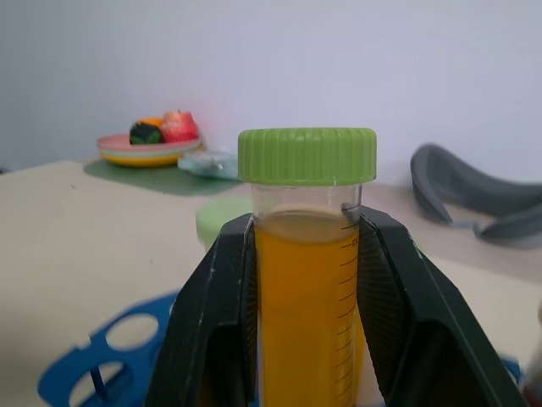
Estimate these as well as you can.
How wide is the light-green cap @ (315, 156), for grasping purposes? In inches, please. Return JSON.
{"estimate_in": 0.5}

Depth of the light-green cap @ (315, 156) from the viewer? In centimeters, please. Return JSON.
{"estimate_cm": 7.0}

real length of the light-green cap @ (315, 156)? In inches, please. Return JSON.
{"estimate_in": 1.2}

